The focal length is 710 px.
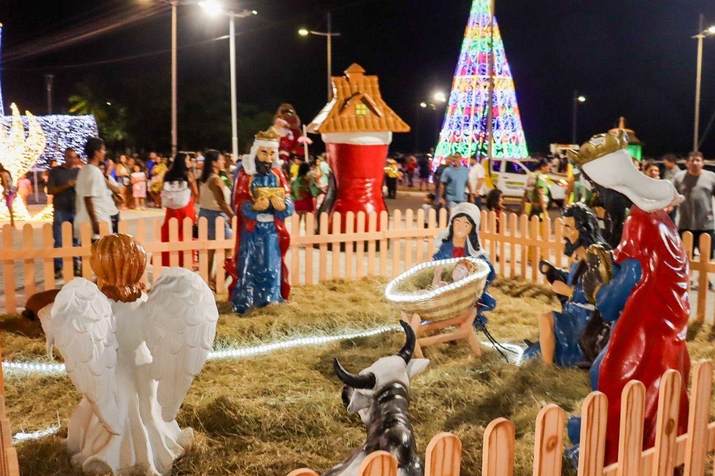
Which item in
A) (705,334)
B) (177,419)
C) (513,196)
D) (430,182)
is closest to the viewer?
(177,419)

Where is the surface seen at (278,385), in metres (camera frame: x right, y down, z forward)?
(-0.58, 1.09, 5.24)

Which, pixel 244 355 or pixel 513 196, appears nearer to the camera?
pixel 244 355

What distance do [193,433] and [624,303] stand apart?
8.12 feet

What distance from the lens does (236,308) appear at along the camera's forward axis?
296 inches

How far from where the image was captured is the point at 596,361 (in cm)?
355

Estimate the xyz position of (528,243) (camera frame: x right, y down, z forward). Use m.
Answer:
(2.20, 0.07, 9.12)

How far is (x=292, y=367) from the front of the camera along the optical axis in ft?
18.7

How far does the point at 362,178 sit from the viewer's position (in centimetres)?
1157

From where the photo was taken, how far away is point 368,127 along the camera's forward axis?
37.6ft

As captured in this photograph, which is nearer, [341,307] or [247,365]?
[247,365]

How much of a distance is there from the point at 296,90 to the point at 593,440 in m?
60.0

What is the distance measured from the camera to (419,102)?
61185 mm

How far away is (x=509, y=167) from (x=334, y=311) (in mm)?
25137

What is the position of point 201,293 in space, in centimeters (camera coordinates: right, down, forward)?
(-71, 25, 322)

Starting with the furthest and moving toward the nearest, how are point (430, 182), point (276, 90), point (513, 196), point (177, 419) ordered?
point (276, 90), point (430, 182), point (513, 196), point (177, 419)

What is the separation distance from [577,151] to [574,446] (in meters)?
1.56

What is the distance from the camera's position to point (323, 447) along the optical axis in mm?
4075

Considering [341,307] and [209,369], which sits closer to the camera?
[209,369]

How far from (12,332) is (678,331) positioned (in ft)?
19.3

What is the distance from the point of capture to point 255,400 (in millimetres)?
4835

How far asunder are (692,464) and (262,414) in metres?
2.65

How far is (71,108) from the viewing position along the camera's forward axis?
40155 mm
